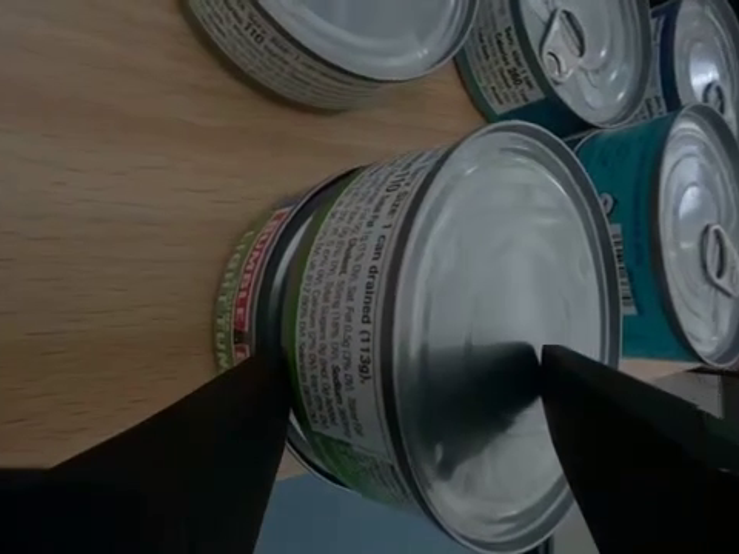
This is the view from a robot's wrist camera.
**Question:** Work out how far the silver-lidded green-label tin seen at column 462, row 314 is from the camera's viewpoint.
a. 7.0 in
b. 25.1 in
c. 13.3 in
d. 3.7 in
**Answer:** d. 3.7 in

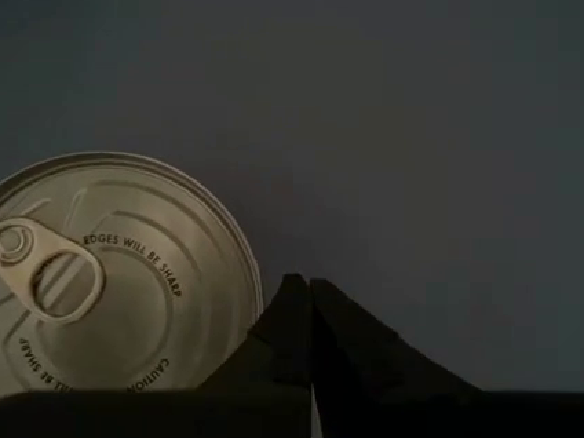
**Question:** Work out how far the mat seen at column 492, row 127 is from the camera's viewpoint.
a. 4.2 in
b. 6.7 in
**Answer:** b. 6.7 in

